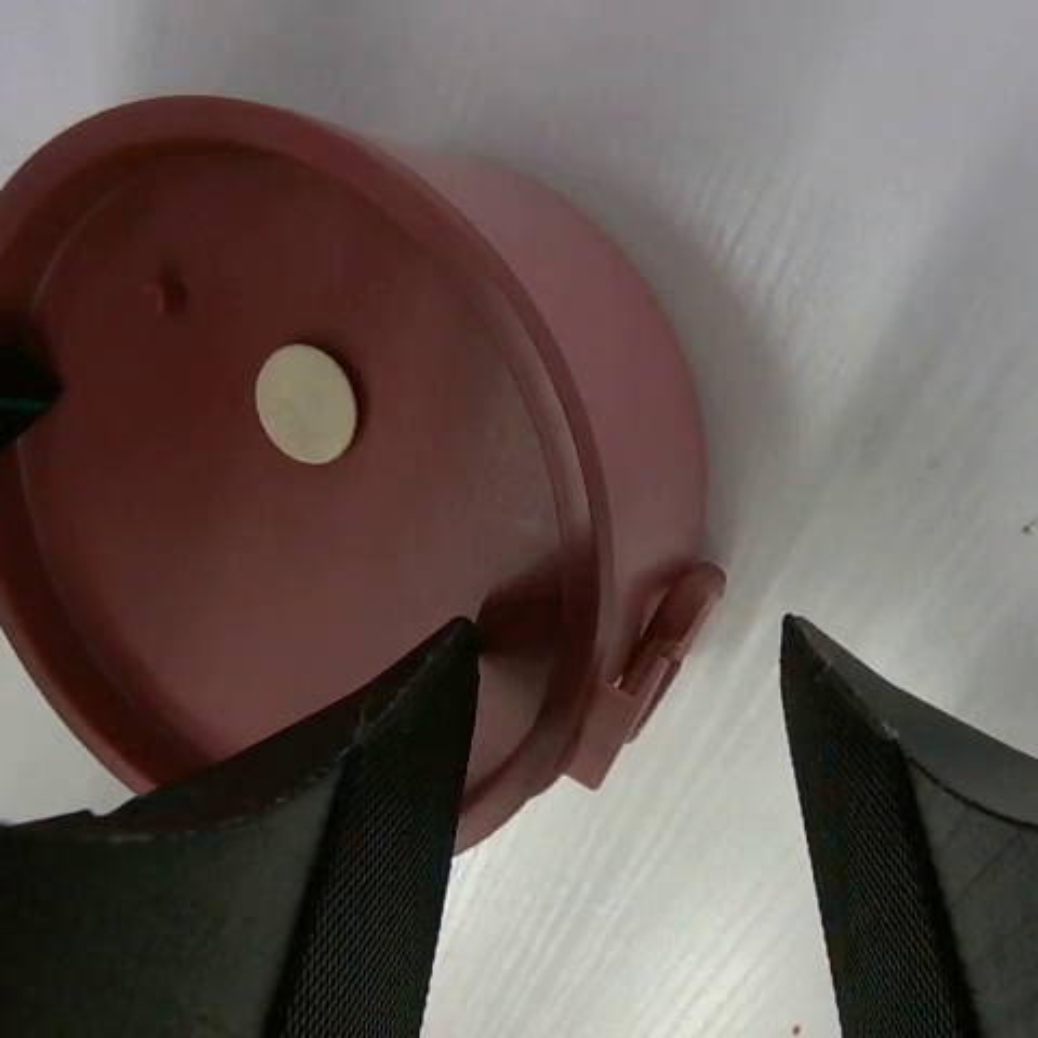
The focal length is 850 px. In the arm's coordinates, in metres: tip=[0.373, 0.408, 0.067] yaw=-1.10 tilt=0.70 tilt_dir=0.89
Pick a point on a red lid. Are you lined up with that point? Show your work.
Red lid: at (195, 584)
Going straight down, the gripper lands at: (625, 639)
Gap right in the picture ≈ -0.089 m
Gap up in the picture ≈ 0.003 m
Picture right, in the arm's axes = (cos(yaw), sin(yaw)) = (cos(-1.10), sin(-1.10)) = (0.454, -0.891)
Picture up, in the arm's axes = (-sin(yaw), cos(yaw)) = (0.891, 0.454)
Move = gap right × picture right + gap up × picture up = -0.089 × (0.454, -0.891) + 0.003 × (0.891, 0.454) = (-0.038, 0.081) m
Target = tip + move = (0.373, 0.408) + (-0.038, 0.081) = (0.335, 0.489) m
Length of the move = √((-0.038)² + 0.081²) = 0.089 m
Lined up (within 0.02 m)? 0.089 ≥ 0.02, so no
